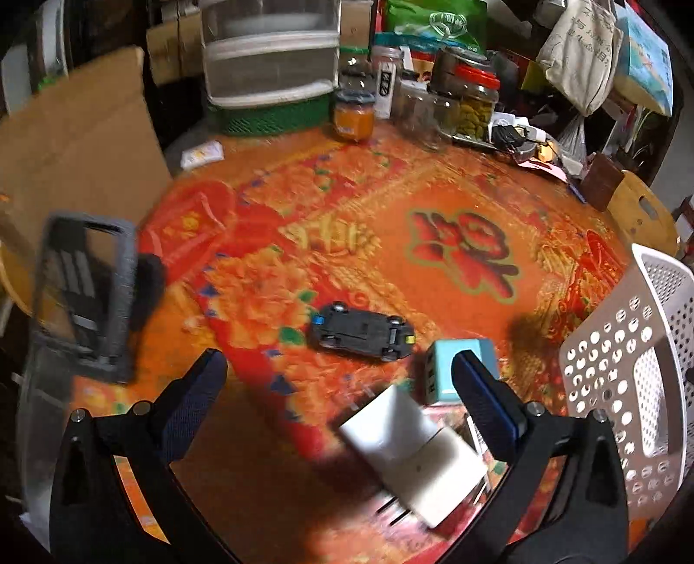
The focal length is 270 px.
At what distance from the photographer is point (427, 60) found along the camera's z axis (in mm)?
668

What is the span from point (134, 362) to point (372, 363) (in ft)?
0.635

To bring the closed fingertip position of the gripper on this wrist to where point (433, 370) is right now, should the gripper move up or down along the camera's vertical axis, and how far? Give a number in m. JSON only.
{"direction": "down", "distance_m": 0.027}

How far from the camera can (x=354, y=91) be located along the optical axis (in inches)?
13.72

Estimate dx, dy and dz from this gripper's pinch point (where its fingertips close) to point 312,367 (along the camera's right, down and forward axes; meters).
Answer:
(-0.018, 0.032, 0.047)

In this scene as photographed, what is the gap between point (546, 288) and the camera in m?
0.228

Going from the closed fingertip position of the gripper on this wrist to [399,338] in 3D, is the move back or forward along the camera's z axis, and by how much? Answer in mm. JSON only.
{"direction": "forward", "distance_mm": 37}

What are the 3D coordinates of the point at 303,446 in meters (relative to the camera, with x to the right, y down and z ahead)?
(-0.022, 0.112, 0.144)

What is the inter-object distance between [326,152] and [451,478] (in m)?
0.390

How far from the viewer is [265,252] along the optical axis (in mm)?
238

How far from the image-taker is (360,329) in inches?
6.73

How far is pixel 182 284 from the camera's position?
211 mm

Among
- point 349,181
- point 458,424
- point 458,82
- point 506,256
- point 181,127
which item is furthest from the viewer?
point 181,127

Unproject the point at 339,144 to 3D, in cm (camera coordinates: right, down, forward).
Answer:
(0.1, -19.5, 37.5)

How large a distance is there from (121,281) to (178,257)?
0.093m

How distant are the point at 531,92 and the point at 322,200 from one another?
3.426 feet

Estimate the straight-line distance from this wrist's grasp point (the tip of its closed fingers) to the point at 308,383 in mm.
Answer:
61

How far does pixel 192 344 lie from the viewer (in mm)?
179

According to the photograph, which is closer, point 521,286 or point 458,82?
point 521,286

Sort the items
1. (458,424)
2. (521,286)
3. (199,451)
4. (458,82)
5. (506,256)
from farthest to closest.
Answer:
1. (458,82)
2. (506,256)
3. (521,286)
4. (458,424)
5. (199,451)

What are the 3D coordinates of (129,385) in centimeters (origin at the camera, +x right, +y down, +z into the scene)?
(-16.8, 9.1, 14.9)

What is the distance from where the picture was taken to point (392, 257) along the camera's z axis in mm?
242

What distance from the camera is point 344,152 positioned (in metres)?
0.361

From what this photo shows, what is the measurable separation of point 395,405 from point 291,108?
427 mm

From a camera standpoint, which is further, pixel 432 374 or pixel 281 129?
pixel 281 129

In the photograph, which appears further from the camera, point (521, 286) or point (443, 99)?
point (443, 99)

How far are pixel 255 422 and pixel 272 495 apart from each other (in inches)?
2.09
